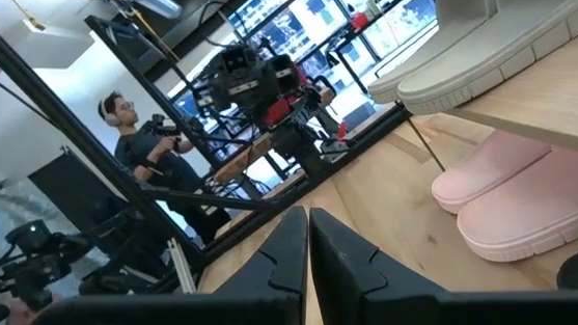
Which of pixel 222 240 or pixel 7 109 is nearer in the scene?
pixel 222 240

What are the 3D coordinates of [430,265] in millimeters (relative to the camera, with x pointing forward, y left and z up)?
(373, -156, -113)

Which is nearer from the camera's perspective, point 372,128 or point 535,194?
point 535,194

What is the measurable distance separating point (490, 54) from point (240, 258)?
0.610m

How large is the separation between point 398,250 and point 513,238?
0.145 metres

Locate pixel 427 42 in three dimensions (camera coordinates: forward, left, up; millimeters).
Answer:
(409, -166, 145)

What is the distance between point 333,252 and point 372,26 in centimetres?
458.6

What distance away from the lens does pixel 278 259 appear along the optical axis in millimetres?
71

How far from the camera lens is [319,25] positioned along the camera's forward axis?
165.88 inches

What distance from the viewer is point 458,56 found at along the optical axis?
29.9 cm

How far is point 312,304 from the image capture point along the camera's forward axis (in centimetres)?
44.5

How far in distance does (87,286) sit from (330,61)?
154.81 inches

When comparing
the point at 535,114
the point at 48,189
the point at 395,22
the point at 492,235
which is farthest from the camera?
the point at 395,22

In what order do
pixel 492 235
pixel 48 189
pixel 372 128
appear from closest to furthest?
1. pixel 492 235
2. pixel 372 128
3. pixel 48 189

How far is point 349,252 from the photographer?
0.074 meters

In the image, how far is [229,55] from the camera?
0.608m

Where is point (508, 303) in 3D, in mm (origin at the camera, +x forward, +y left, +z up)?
(35, -23, -15)

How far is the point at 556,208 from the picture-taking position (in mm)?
297

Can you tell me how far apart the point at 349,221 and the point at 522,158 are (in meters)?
0.267

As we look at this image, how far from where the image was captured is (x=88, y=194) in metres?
3.244

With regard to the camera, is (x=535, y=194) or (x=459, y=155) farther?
(x=459, y=155)

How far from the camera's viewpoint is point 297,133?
0.734 m

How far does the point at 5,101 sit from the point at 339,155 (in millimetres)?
3775
